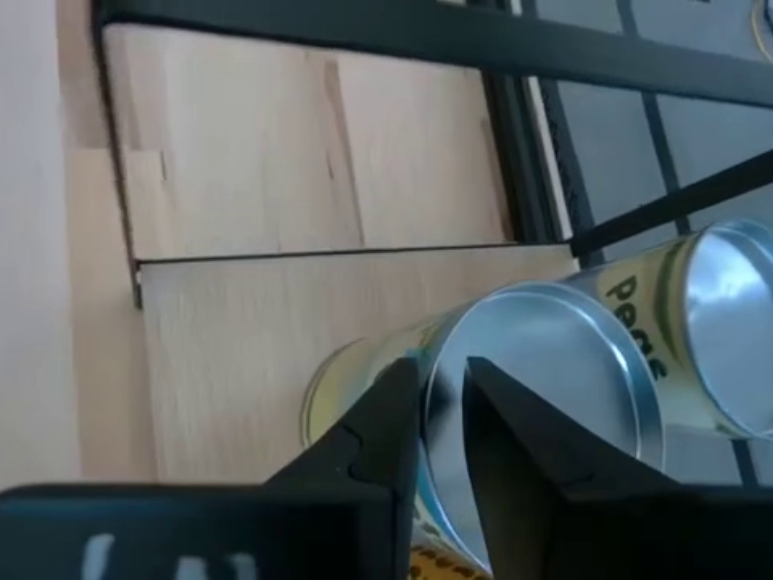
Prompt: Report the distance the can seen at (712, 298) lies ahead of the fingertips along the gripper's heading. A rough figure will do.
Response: 41 mm.

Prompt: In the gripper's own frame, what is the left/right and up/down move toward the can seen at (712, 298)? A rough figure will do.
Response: Roughly 80 mm right and 3 mm up.

